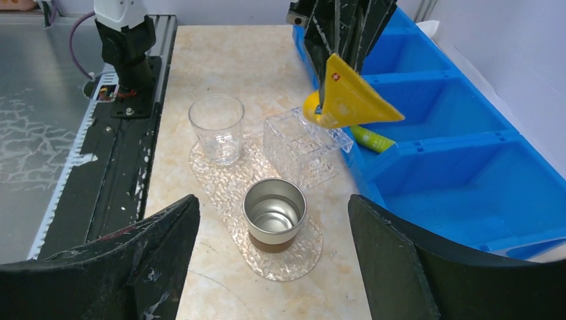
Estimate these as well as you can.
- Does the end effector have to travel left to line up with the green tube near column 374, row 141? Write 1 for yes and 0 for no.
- 0
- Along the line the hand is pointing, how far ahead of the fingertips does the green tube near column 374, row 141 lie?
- ~27.7 cm
